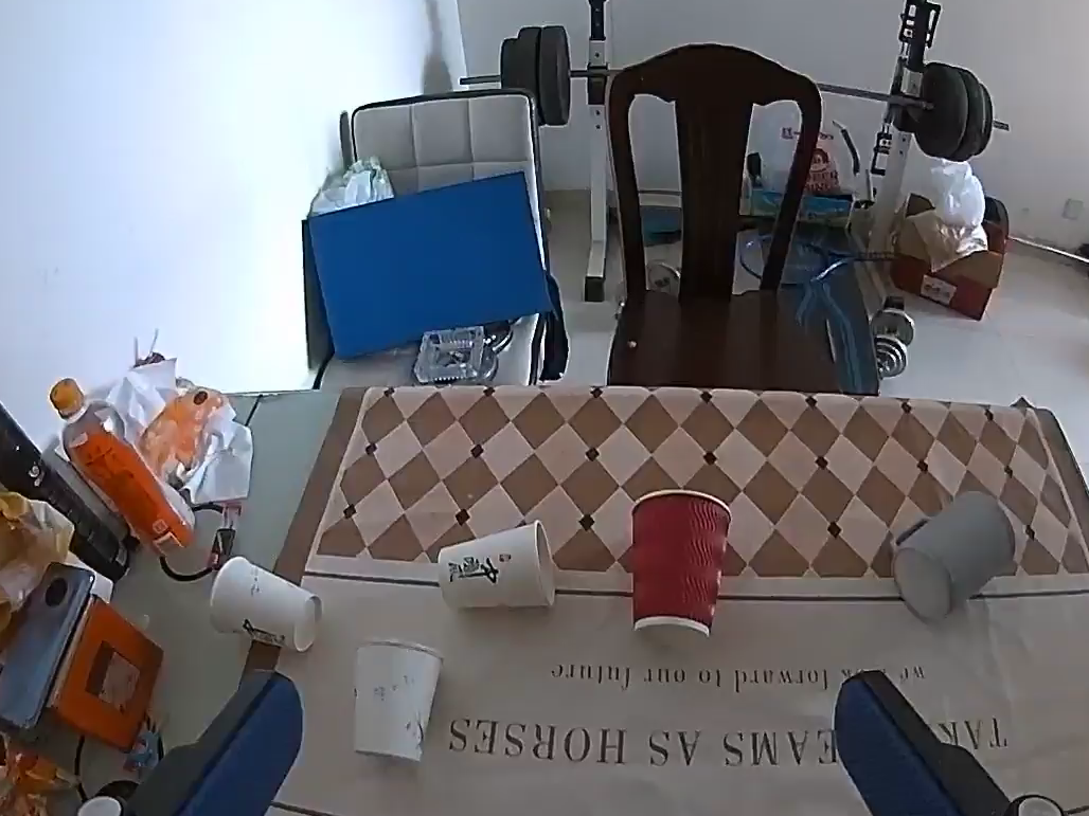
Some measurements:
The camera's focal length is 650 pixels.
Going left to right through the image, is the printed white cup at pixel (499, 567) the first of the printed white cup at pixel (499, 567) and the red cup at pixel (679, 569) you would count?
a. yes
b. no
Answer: a
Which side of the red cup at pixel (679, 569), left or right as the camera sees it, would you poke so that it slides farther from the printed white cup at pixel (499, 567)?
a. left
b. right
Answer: a
